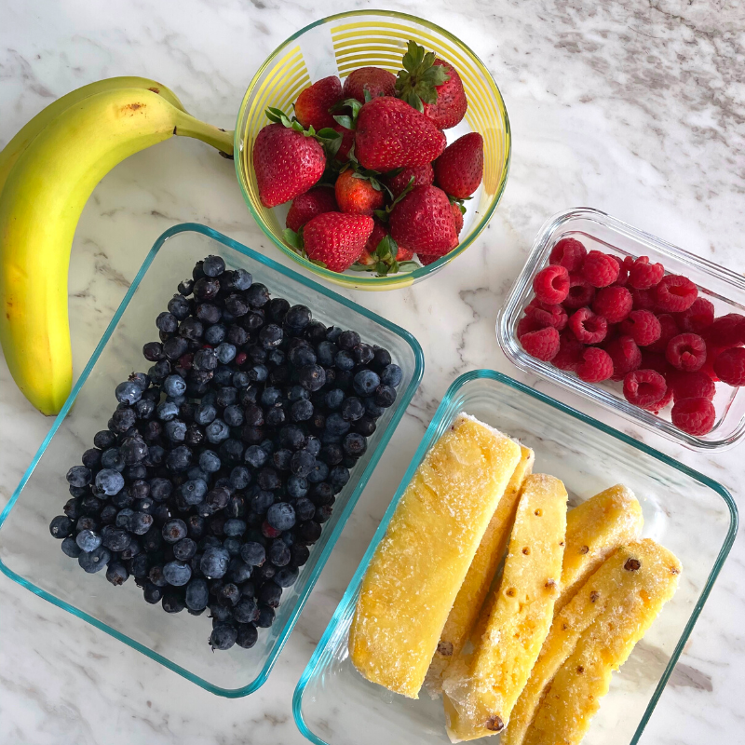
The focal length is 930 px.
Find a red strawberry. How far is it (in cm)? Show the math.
Location: (395, 136)
Endpoints: (357, 128), (444, 145)
Size in pixels = √((444 - 357)² + (145 - 128)²) = 89 px
Real size ≈ 4.6 cm
Distance = focal length × real size / size in pixels = 930 × 4.6 / 89 = 48.1 cm
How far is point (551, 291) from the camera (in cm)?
51.9
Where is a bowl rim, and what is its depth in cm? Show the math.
Location: (393, 277)
Endpoints: (373, 8), (382, 288)
Size in pixels = √((382 - 373)² + (288 - 8)²) = 280 px
Real size ≈ 15.4 cm
Distance = focal length × real size / size in pixels = 930 × 15.4 / 280 = 51.1 cm
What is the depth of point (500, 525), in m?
0.51
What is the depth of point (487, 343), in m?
0.57
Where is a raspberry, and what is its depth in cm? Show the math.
Location: (643, 387)
Endpoints: (623, 388), (667, 386)
Size in pixels = √((667 - 623)² + (388 - 386)²) = 44 px
Real size ≈ 2.5 cm
Distance = focal length × real size / size in pixels = 930 × 2.5 / 44 = 52.8 cm
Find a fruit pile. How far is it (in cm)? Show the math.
Location: (225, 452)
Endpoints: (147, 600), (304, 306)
Size in pixels = √((304 - 147)² + (600 - 306)²) = 333 px
Real size ≈ 18.9 cm
Distance = focal length × real size / size in pixels = 930 × 18.9 / 333 = 52.8 cm
